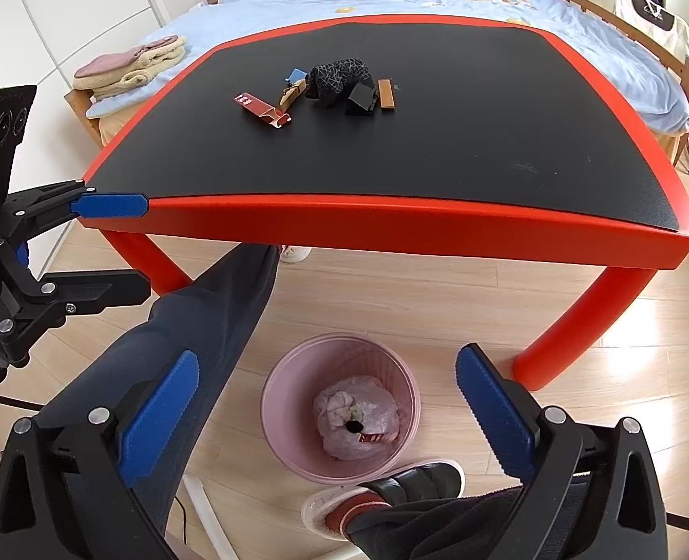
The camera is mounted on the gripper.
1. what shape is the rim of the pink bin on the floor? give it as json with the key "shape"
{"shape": "round"}
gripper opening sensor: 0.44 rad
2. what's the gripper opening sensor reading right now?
it reads 0.44 rad
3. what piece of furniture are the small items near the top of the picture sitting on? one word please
table
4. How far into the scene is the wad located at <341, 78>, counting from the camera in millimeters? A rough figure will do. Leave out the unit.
249
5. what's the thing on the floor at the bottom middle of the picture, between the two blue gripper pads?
it's a pink trash bin with some crumpled plastic inside.
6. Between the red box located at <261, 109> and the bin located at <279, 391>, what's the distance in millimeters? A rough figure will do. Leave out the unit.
365
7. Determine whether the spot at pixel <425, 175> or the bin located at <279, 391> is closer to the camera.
spot at pixel <425, 175>
